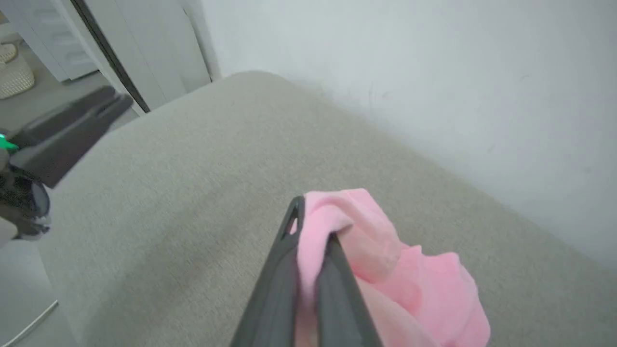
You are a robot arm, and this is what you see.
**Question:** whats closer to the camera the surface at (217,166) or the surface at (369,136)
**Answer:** the surface at (217,166)

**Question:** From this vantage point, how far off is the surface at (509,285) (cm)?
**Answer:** 24.8 cm

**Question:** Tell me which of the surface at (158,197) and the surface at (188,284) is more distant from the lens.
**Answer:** the surface at (158,197)

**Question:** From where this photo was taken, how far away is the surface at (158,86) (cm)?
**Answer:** 90.8 cm

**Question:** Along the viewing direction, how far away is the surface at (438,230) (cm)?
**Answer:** 28.5 cm

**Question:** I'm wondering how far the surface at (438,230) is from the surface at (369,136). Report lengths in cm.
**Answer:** 17.8 cm

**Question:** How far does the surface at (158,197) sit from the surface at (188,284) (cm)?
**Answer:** 12.6 cm

